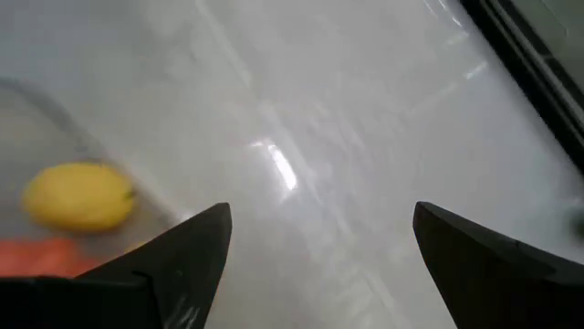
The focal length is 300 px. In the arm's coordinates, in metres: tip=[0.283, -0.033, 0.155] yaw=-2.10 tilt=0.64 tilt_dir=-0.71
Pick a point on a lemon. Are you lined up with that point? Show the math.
Lemon: at (78, 194)
Spot straight below the gripper: (281, 233)
Error right in the picture ≈ -0.144 m
Error up in the picture ≈ 0.022 m
Picture right, in the arm's axes = (cos(yaw), sin(yaw)) = (cos(-2.10), sin(-2.10)) = (-0.505, -0.863)
Picture up, in the arm's axes = (-sin(yaw), cos(yaw)) = (0.863, -0.505)
Move = error right × picture right + error up × picture up = -0.144 × (-0.505, -0.863) + 0.022 × (0.863, -0.505) = (0.092, 0.113) m
New position = tip + move = (0.283, -0.033) + (0.092, 0.113) = (0.375, 0.080) m
Distance to move = √(0.092² + 0.113²) = 0.146 m
Lined up (within 0.02 m)? 0.146 ≥ 0.02, so no
